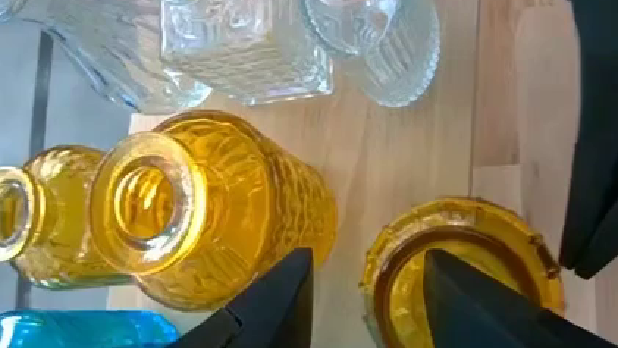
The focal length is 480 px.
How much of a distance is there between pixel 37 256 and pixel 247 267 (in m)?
0.085

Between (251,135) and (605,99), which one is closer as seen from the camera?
(605,99)

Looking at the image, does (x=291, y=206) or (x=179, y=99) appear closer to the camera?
(x=291, y=206)

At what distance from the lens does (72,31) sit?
0.653 feet

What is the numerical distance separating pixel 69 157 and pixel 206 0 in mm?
83

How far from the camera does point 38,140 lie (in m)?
1.756

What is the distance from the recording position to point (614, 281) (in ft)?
0.981

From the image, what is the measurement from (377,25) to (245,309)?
0.122 metres

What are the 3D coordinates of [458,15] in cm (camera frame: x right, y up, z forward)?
(7.0, 7.4, 21.9)

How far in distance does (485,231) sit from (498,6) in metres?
0.290

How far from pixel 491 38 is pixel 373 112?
7.15 inches

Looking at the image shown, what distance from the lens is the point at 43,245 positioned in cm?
18.0

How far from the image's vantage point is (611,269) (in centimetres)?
30.1

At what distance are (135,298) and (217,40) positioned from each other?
0.506 ft

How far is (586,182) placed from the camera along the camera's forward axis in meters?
0.113

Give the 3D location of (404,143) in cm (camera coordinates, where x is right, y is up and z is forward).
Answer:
(4.4, 1.4, 22.0)

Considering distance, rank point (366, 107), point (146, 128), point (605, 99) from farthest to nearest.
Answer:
point (146, 128) > point (366, 107) > point (605, 99)

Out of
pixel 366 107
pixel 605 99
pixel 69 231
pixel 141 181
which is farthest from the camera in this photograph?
pixel 366 107

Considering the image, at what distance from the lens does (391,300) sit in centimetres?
13.0

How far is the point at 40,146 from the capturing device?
1.747 m

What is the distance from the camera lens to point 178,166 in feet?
0.480

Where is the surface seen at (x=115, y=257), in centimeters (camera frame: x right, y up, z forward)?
(-6.0, -2.6, 15.0)

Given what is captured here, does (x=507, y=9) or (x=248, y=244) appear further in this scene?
(x=507, y=9)
